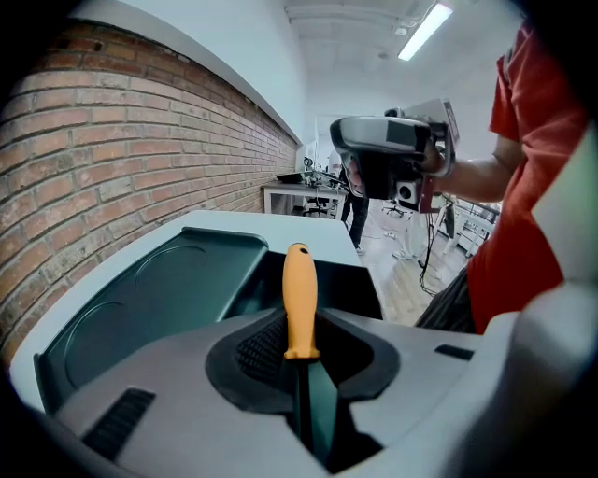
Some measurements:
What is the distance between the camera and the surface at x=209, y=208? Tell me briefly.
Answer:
27.6 inches, roughly.
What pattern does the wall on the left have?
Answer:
Rows of bricks with mortar lines
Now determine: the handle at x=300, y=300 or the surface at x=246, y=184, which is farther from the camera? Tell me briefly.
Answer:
Probably the surface at x=246, y=184.
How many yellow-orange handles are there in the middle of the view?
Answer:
There is one yellow-orange handle.
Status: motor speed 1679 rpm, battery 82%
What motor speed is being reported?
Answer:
The motor speed is 1679 rpm.
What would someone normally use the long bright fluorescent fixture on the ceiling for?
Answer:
Lighting the room
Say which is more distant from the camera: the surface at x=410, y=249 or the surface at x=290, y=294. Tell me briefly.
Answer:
Looks like the surface at x=410, y=249.
